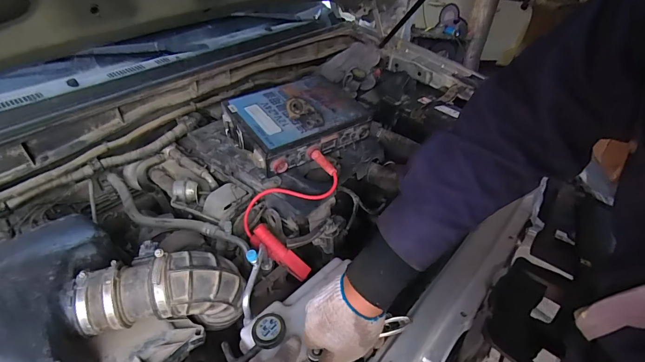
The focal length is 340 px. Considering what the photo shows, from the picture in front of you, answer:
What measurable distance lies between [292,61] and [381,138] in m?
0.40

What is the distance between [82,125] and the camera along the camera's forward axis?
2.272 ft

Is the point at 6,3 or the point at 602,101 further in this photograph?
the point at 6,3

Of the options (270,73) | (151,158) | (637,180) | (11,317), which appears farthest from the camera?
(270,73)

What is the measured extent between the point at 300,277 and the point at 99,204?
0.61 meters

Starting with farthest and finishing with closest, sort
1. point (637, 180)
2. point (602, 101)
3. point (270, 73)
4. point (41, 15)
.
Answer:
point (270, 73)
point (41, 15)
point (602, 101)
point (637, 180)

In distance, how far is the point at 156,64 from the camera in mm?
804

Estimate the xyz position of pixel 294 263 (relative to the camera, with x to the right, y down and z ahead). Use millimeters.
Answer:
(-54, 163, 664)

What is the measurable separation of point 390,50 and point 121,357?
1194 millimetres

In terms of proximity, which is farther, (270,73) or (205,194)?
(270,73)

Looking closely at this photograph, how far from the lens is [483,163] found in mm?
341

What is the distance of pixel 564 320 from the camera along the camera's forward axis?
0.62 m

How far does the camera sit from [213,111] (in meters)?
0.95

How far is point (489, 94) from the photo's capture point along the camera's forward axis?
35.4 centimetres

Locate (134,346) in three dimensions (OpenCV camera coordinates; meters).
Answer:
(-0.274, 0.241, 0.490)

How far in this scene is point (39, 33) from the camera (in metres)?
0.53

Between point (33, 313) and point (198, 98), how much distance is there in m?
0.57

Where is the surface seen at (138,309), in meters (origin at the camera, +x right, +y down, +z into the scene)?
(-0.260, 0.181, 0.476)

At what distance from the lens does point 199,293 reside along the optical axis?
19.38 inches

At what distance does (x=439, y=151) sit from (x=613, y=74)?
0.505 ft

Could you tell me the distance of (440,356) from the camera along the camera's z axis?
1.548ft

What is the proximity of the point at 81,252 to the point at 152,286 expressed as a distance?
146 mm

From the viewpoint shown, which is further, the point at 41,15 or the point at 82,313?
the point at 41,15
